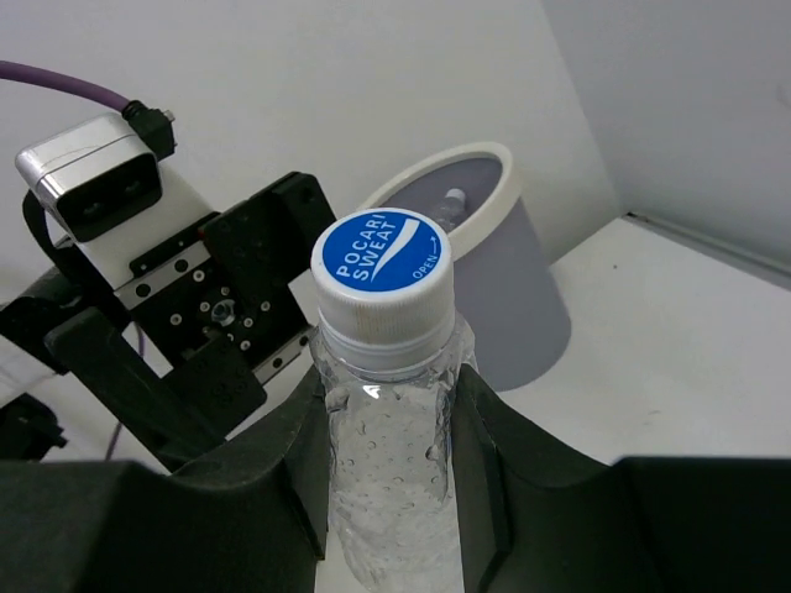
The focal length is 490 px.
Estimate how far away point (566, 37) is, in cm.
76.6
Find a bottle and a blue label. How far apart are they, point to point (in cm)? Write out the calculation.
Bottle: at (391, 345), depth ~ 11.1 cm
Blue label: at (380, 252), depth ~ 11.1 cm
Gap in the image plane ~ 2.1 cm
Depth gap = 11.1 - 11.1 = 0.0 cm
Straight-line distance = sqrt(gap in the image plane**2 + depth gap**2) = sqrt(2.1**2 + 0.0**2) = 2.1 cm
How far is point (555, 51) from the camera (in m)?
0.795
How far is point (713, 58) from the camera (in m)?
0.547
